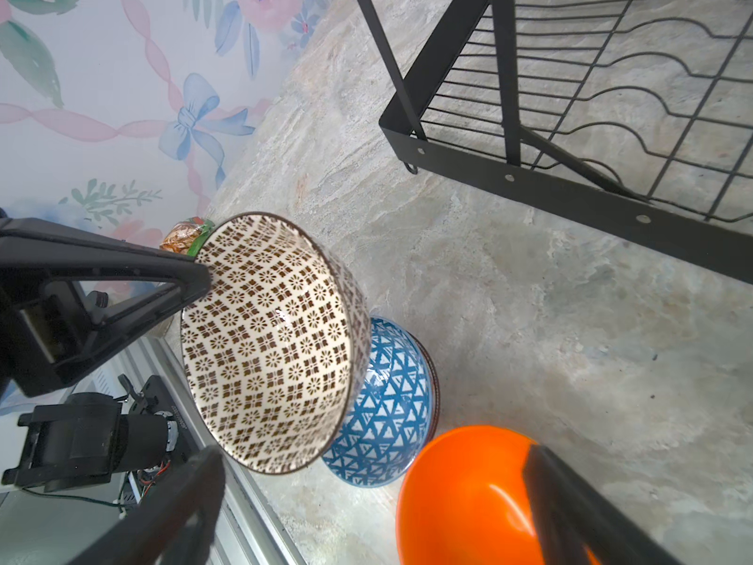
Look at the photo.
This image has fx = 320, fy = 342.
Question: In this gripper-camera view, which is closer to the fingertips: the mosaic bowl near (278, 328) or the black dish rack near (654, 124)?
Answer: The mosaic bowl

Question: For reaching the black dish rack near (654, 124), does the orange bowl near (463, 512) go up or down in the picture?
Answer: Up

Question: Which horizontal direction does the black dish rack near (654, 124) take toward the orange bowl near (463, 512) in this image, right or left?
Answer: Left

